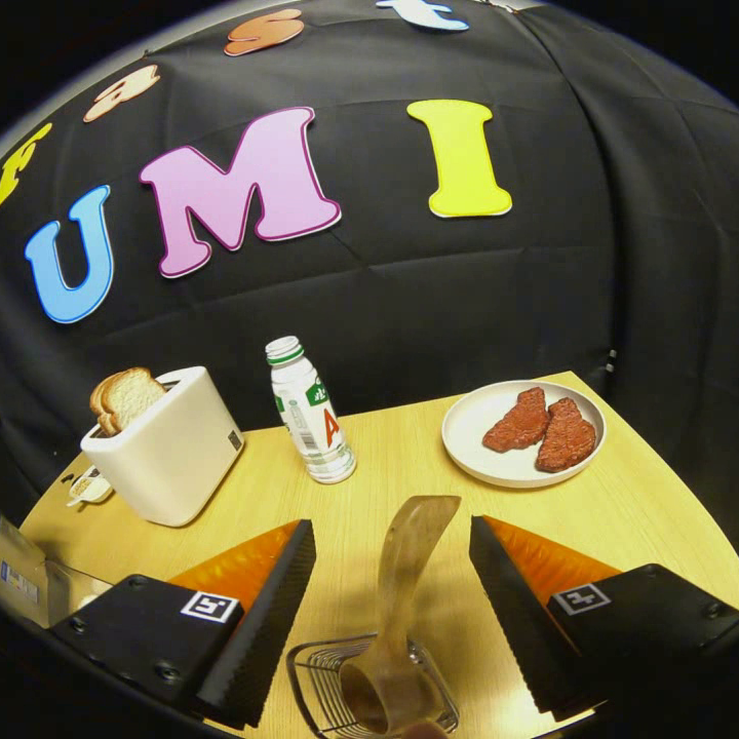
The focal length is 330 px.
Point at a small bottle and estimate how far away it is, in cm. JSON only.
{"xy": [309, 417], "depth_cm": 34.5}
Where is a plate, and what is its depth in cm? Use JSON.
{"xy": [469, 451], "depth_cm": 37.5}
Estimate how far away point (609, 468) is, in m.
0.29
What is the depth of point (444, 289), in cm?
58.2
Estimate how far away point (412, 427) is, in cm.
47.2
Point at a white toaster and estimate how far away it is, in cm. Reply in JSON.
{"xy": [169, 451], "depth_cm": 33.7}
